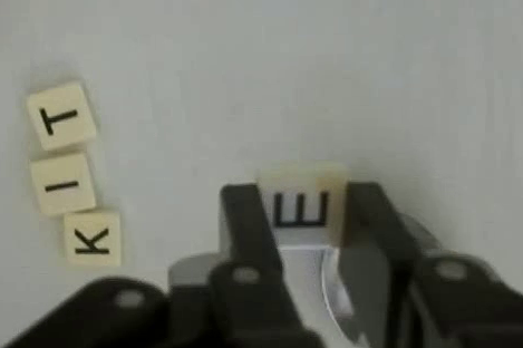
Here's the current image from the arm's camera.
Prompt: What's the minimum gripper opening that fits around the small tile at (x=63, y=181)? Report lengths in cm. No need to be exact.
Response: 2

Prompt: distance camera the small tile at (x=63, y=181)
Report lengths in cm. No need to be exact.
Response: 26

